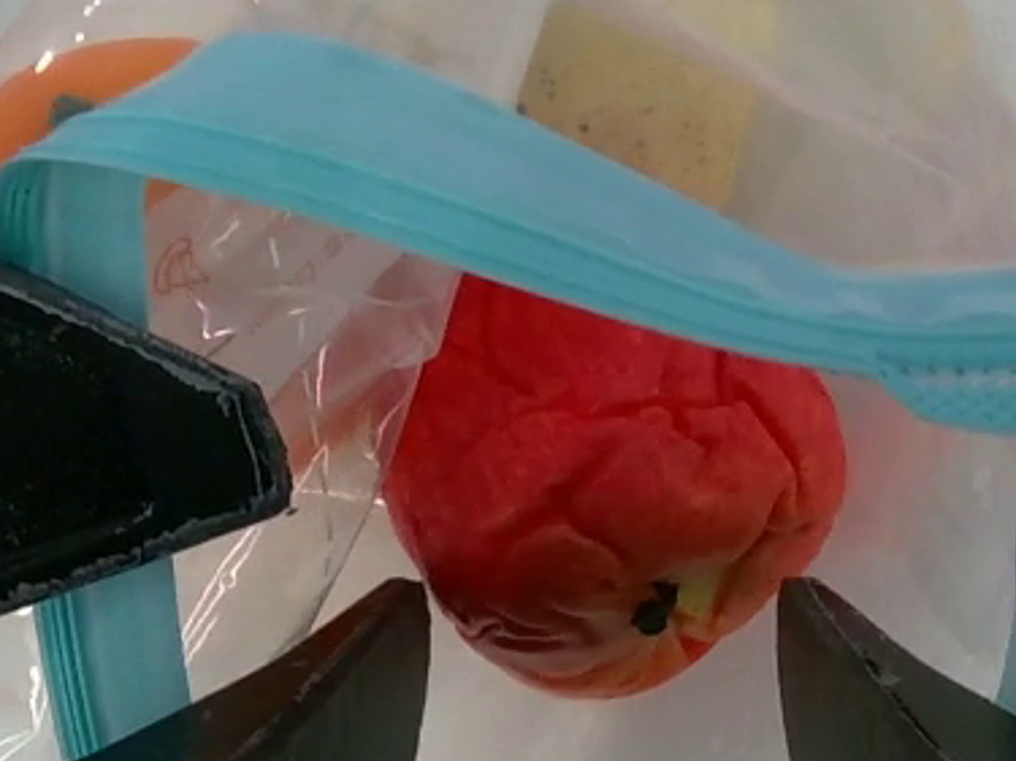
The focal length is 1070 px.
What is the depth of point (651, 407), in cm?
12.8
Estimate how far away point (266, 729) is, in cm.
9.1
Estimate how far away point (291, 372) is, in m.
0.147
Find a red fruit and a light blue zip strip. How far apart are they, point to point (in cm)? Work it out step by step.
Red fruit: pixel (605, 488), depth ≈ 12.7 cm
Light blue zip strip: pixel (321, 131), depth ≈ 9.0 cm
Difference across the image ≈ 3.9 cm
Depth difference = 12.7 - 9.0 = 3.7 cm
Total distance = √(difference across the image² + depth difference²) = √(3.9² + 3.7²) = 5.4 cm
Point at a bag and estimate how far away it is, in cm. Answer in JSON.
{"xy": [581, 55], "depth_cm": 18.9}
